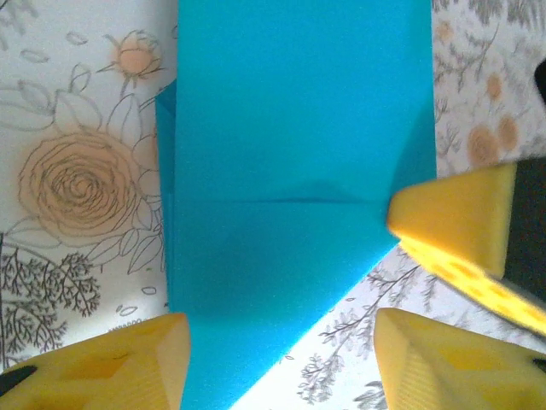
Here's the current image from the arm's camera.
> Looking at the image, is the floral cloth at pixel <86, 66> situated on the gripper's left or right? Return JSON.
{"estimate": "left"}
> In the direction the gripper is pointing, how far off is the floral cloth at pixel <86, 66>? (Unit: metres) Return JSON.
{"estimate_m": 0.064}
